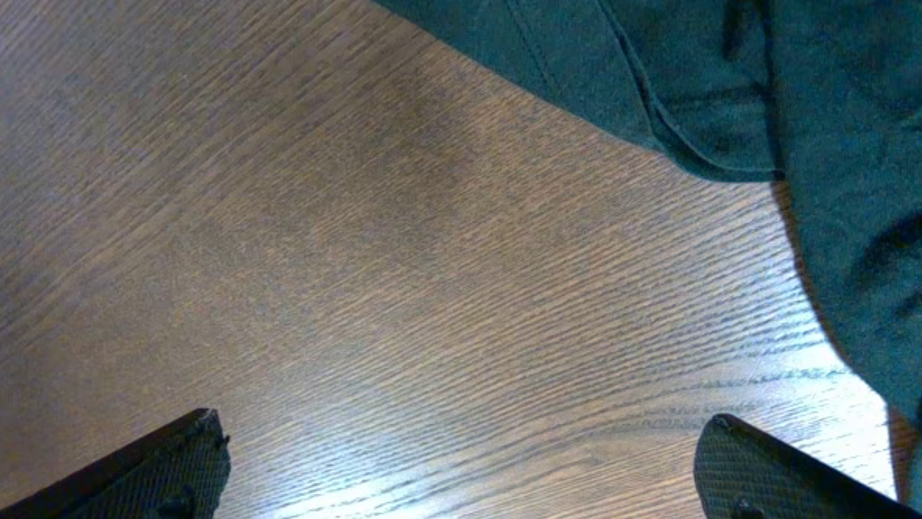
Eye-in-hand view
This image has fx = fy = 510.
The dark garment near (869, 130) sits 14.8 centimetres from the gripper's fingertips.
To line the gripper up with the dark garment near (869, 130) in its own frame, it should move 11.9 centimetres to the right and 4.3 centimetres up.
